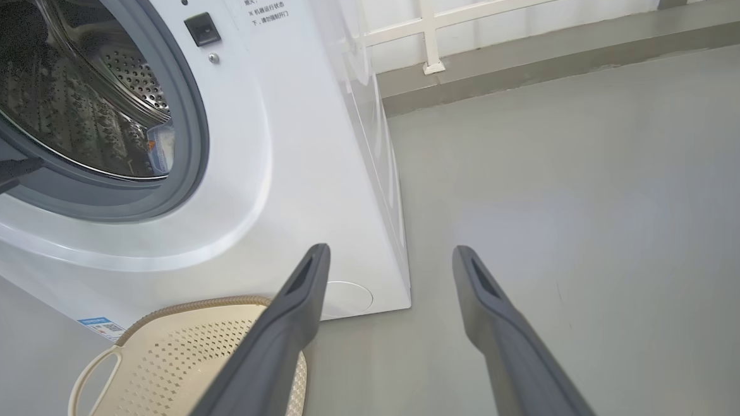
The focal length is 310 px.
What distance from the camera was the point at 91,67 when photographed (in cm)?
55.2

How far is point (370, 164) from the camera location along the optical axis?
1.034 feet

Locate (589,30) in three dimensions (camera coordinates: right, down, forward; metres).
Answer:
(0.644, -0.522, 0.853)

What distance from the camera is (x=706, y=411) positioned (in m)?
0.287

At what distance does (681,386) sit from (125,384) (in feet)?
2.261

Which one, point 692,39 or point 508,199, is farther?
point 692,39

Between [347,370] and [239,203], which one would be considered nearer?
[239,203]

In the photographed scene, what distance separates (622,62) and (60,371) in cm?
146.1

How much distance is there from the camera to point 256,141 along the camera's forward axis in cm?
29.4

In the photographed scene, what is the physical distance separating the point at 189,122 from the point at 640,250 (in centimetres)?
59.3

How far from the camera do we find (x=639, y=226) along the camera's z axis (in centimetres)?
45.2

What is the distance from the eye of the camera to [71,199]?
359 mm

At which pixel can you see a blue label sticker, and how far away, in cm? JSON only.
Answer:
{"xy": [101, 325], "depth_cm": 50.3}

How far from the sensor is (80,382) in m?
0.375

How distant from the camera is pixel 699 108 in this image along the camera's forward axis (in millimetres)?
584

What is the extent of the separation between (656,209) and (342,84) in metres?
0.531

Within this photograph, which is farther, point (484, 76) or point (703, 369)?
point (484, 76)

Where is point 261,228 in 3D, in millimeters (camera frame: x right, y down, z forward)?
(-120, 23, 350)
